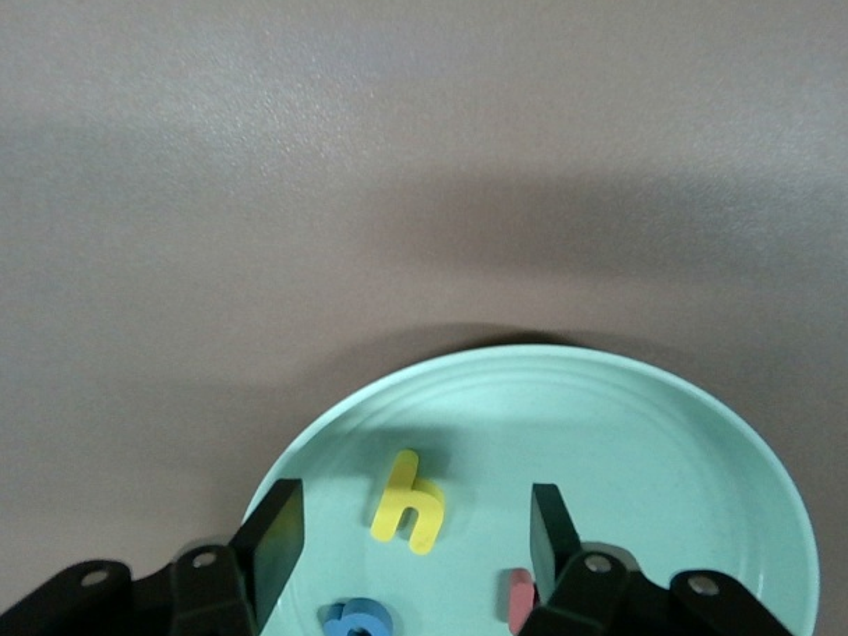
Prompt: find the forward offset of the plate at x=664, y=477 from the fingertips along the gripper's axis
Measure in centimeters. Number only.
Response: 2.9

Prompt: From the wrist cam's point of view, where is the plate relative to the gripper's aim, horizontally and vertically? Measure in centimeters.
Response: 8.7 to the right and 0.2 up

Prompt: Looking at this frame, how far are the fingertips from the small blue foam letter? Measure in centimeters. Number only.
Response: 7.1

